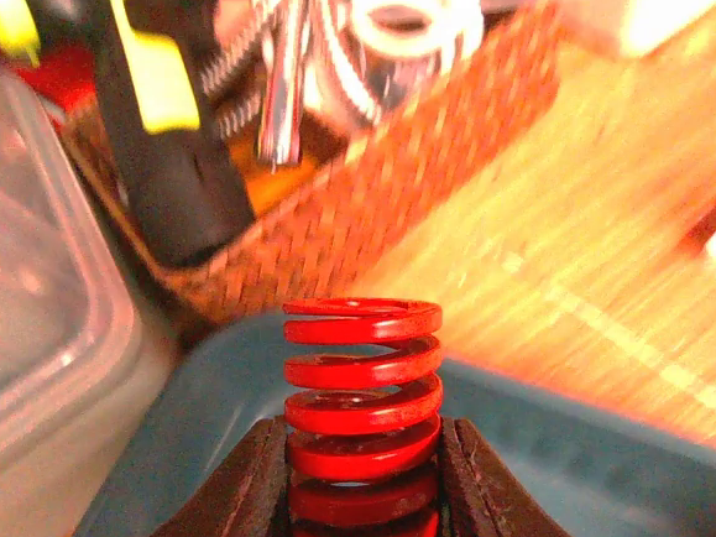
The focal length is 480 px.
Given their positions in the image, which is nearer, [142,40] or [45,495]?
[45,495]

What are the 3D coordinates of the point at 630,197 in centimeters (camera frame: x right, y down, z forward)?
(16.1, -4.2, 28.2)

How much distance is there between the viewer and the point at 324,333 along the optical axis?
8.0 cm

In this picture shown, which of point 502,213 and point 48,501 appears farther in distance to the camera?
point 502,213

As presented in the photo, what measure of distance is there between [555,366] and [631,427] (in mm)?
80

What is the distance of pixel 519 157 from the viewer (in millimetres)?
315

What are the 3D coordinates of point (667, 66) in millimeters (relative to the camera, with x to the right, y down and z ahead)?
(216, -141, 332)

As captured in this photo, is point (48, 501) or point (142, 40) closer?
point (48, 501)

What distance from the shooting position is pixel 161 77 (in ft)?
0.726

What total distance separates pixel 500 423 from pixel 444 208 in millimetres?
148

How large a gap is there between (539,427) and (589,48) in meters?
0.303

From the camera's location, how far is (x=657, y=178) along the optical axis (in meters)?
0.286

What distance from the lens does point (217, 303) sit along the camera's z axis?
22.2 cm

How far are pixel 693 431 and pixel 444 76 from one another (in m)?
0.200

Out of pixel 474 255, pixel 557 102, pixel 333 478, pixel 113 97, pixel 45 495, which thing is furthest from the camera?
pixel 557 102

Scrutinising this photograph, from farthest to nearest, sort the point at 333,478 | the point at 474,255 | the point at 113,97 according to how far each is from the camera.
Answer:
the point at 474,255
the point at 113,97
the point at 333,478

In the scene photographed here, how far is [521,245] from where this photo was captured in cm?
28.0

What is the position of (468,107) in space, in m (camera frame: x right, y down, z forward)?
(0.059, -0.086, 0.257)

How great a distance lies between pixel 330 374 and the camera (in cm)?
8.0

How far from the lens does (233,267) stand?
21.4 cm

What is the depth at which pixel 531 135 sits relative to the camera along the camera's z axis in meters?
0.324

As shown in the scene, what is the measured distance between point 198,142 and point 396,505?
0.184m

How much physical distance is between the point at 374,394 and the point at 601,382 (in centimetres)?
18.9
